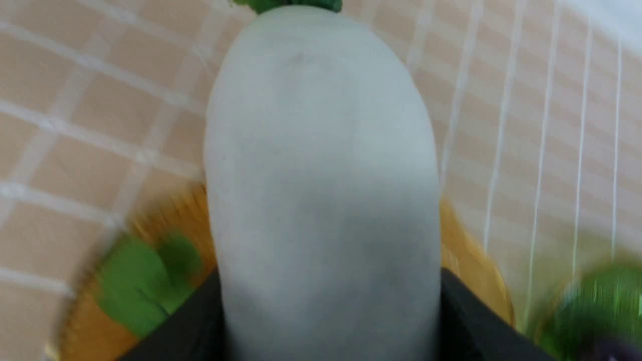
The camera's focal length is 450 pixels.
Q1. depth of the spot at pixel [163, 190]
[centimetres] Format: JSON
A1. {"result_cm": 26}

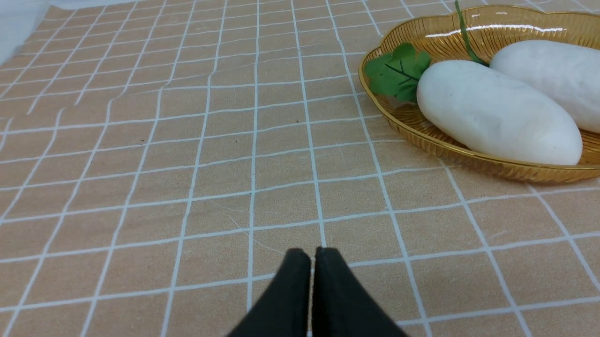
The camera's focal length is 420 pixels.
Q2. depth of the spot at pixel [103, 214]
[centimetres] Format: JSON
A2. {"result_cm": 32}

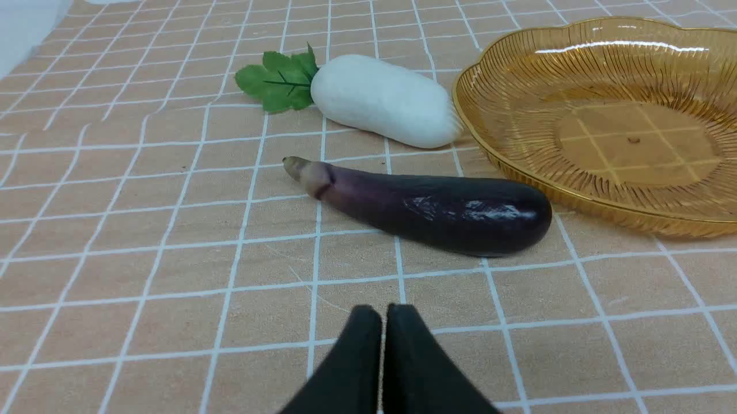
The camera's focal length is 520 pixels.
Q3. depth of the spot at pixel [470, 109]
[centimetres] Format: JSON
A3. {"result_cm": 37}

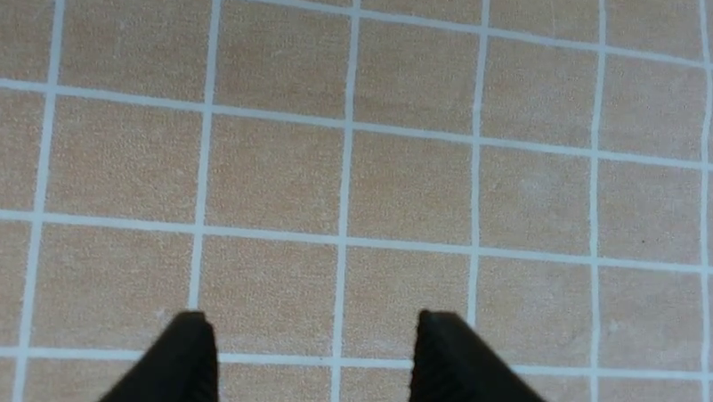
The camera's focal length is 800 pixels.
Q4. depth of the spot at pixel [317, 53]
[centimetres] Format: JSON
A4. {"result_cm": 28}

